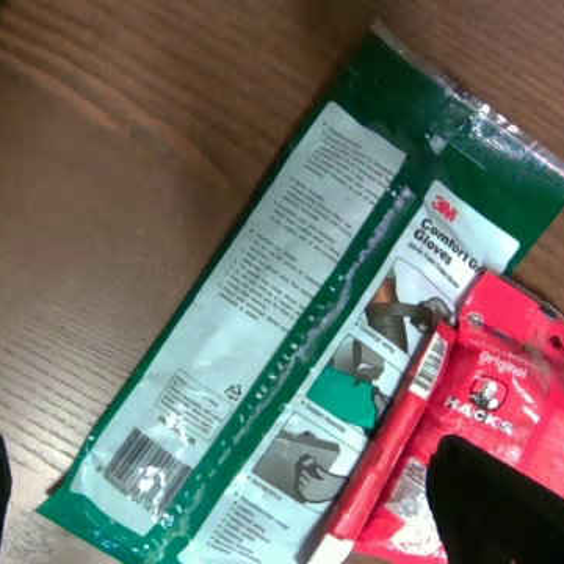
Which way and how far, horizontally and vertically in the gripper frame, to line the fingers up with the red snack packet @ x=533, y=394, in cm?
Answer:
16 cm to the right, 9 cm down.
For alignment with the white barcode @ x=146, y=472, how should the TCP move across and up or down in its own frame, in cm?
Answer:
3 cm to the left, 13 cm down.
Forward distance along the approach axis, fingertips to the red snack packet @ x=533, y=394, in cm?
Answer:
13 cm.
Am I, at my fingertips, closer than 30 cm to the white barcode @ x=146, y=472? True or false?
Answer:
True.
